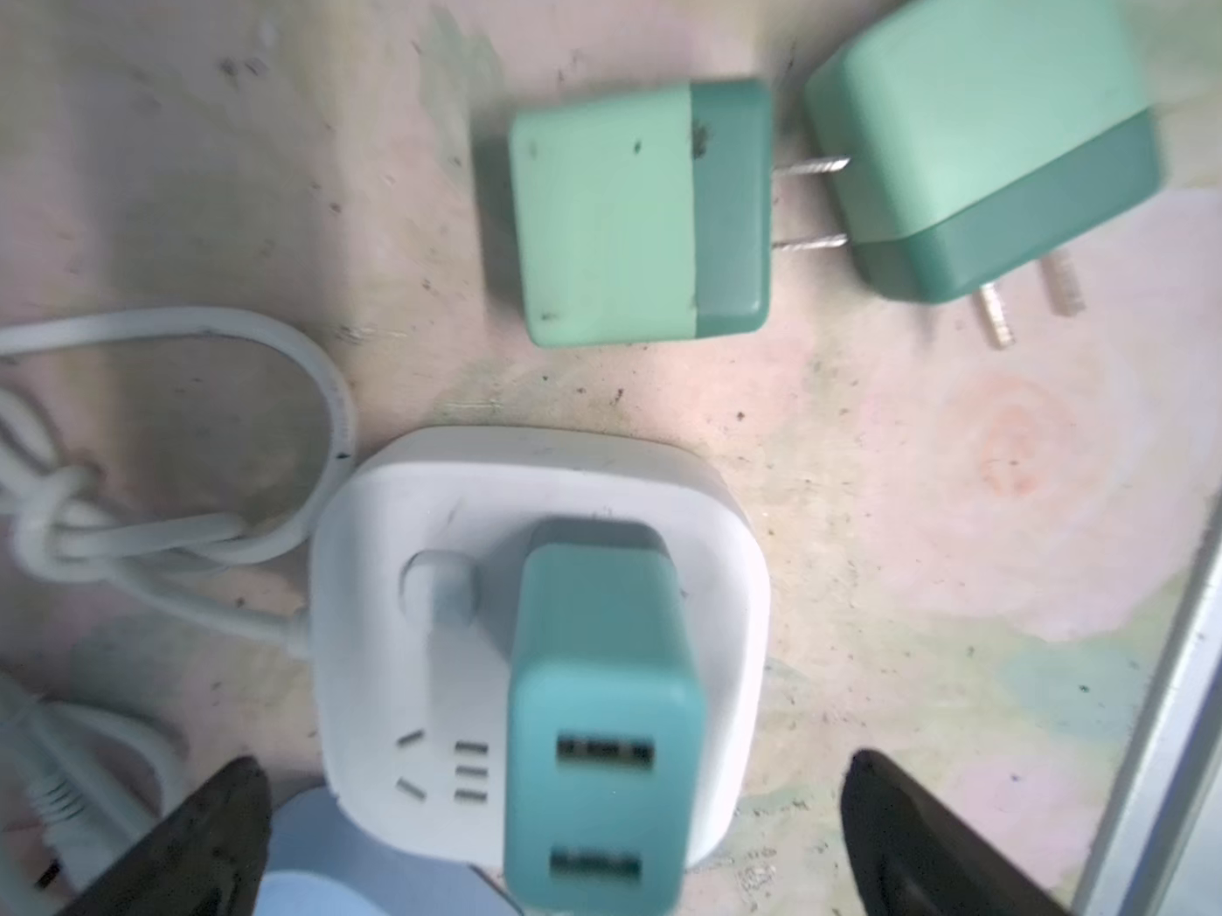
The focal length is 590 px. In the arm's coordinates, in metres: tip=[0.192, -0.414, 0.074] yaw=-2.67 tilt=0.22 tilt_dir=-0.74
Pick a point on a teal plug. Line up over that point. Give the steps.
Teal plug: at (595, 683)
Spot straight below the gripper: (554, 762)
Error right in the picture ~ 0.006 m
Error up in the picture ~ 0.026 m
Picture right, in the arm's axes = (cos(yaw), sin(yaw)) = (cos(-2.67), sin(-2.67)) = (-0.891, -0.454)
Picture up, in the arm's axes = (-sin(yaw), cos(yaw)) = (0.454, -0.891)
Move = error right * picture right + error up * picture up = 0.006 * (-0.891, -0.454) + 0.026 * (0.454, -0.891) = (0.006, -0.026) m
New position = tip + move = (0.192, -0.414) + (0.006, -0.026) = (0.198, -0.440) m
Length of the move = sqrt(0.006**2 + (-0.026)**2) = 0.027 m
Lined up before moving (within 0.02 m)? 0.027 >= 0.02, so no
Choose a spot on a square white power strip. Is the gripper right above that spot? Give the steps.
Square white power strip: at (390, 595)
Spot straight below the gripper: (554, 762)
Error right in the picture ~ -0.035 m
Error up in the picture ~ 0.012 m
Picture right, in the arm's axes = (cos(yaw), sin(yaw)) = (cos(-2.67), sin(-2.67)) = (-0.891, -0.454)
Picture up, in the arm's axes = (-sin(yaw), cos(yaw)) = (0.454, -0.891)
Move = error right * picture right + error up * picture up = -0.035 * (-0.891, -0.454) + 0.012 * (0.454, -0.891) = (0.037, 0.005) m
New position = tip + move = (0.192, -0.414) + (0.037, 0.005) = (0.229, -0.409) m
Length of the move = sqrt(0.037**2 + 0.005**2) = 0.037 m
Lined up (within 0.02 m)? 0.037 >= 0.02, so no
